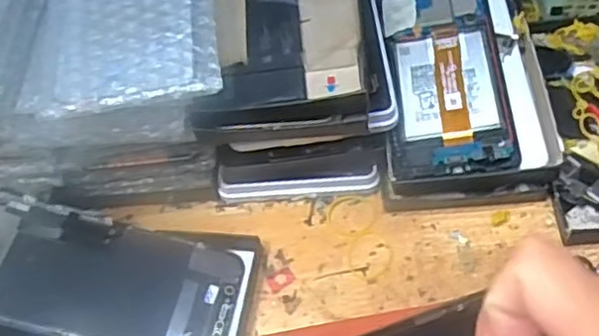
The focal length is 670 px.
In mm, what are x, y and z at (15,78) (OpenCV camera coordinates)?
(-149, -47, 367)

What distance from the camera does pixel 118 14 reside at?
14.40 inches

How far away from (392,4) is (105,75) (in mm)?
208

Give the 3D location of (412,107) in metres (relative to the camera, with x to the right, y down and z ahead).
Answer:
(0.069, -0.037, 0.409)

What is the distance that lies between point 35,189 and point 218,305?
129 millimetres

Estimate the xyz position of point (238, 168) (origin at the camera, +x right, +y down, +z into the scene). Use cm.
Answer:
(-3.6, 0.0, 41.2)

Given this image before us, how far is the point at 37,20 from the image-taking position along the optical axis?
385mm

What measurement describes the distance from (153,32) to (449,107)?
0.581 feet

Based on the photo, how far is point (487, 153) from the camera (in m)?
0.377

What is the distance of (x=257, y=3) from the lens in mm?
413

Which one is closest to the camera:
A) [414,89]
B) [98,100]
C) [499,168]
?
[98,100]

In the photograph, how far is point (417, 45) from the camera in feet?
1.424

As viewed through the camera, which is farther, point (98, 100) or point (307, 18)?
point (307, 18)

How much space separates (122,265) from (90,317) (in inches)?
1.29

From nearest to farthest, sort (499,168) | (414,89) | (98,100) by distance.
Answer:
(98,100) → (499,168) → (414,89)

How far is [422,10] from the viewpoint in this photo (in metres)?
0.451

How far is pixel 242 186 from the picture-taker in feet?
1.363

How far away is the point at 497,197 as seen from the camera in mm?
396

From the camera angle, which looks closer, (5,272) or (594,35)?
(5,272)

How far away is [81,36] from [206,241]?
0.130m

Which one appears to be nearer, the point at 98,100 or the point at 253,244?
the point at 98,100

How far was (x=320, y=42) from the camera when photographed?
15.30 inches

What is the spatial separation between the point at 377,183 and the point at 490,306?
0.618ft
